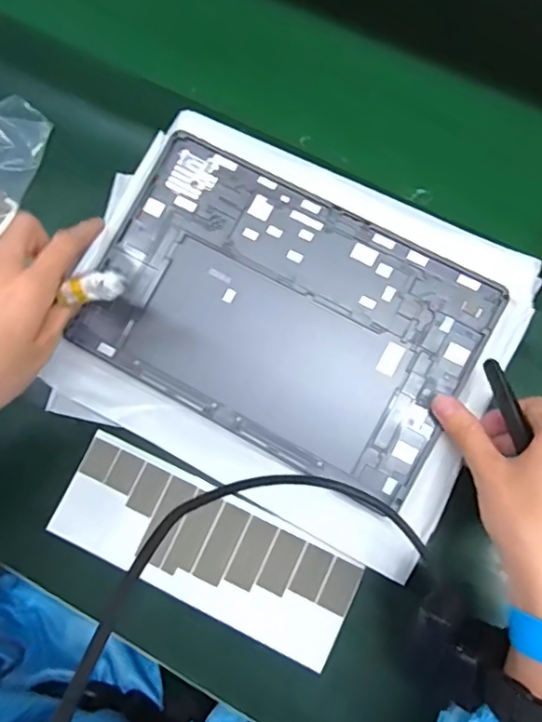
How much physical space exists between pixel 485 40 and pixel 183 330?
1.848ft

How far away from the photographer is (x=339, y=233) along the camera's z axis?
1.290 feet

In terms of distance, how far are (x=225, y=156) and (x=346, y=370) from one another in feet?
0.566

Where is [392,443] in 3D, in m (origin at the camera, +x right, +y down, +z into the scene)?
(0.079, 0.054, 0.376)

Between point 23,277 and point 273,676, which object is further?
point 273,676

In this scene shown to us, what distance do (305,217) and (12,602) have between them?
47.1cm

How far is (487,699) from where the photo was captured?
0.301 m

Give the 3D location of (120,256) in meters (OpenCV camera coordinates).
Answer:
(-0.105, -0.073, 0.404)

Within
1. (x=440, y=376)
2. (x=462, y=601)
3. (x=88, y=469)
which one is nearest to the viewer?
(x=462, y=601)

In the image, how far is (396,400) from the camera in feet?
1.243

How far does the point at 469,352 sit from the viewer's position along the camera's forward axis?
376 millimetres

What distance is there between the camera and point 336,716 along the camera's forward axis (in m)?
0.385

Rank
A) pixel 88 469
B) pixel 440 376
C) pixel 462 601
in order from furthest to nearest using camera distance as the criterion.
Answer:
pixel 88 469 → pixel 440 376 → pixel 462 601

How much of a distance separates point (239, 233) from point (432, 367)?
0.159 metres

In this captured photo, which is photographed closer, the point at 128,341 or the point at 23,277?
the point at 23,277

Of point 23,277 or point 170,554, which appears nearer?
point 23,277

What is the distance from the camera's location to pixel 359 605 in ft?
1.315

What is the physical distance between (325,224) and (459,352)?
4.89 inches

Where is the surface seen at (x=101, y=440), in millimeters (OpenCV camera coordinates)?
(-127, 60, 431)

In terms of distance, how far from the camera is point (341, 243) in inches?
15.46

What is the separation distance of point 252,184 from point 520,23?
1.582ft

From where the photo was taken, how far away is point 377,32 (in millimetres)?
717

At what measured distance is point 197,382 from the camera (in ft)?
1.288
